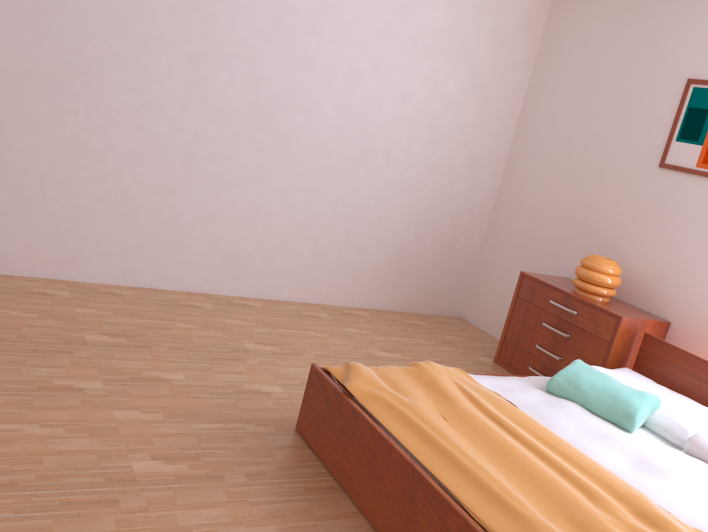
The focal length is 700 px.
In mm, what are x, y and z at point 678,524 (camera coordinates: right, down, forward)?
(981, 780, 2132)

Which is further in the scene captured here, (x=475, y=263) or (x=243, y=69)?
(x=475, y=263)

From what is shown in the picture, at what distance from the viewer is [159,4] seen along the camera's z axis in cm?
378

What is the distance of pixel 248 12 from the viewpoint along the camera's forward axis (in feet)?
13.2

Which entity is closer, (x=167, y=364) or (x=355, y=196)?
(x=167, y=364)

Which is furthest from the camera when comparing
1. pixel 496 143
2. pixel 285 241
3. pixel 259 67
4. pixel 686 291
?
pixel 496 143

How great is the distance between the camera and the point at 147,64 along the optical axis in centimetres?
384

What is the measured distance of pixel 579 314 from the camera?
3.99m

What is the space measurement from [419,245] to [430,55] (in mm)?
1334

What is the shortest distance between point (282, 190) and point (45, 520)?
2.80m

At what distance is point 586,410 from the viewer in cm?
304

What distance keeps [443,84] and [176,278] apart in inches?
87.3

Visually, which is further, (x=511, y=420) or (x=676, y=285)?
(x=676, y=285)

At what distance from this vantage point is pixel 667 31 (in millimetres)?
4159

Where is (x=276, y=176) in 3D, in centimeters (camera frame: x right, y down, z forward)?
(-49, -57, 440)

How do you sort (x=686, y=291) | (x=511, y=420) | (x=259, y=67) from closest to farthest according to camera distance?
1. (x=511, y=420)
2. (x=686, y=291)
3. (x=259, y=67)

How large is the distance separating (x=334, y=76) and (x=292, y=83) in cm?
29

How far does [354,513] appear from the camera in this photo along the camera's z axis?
94.2 inches

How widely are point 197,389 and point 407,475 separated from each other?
1187mm

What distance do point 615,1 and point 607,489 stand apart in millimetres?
3417

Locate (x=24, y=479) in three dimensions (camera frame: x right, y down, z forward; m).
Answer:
(-1.00, 0.65, 2.11)

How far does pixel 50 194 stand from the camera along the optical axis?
12.5ft

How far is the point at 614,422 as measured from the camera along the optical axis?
2986 mm
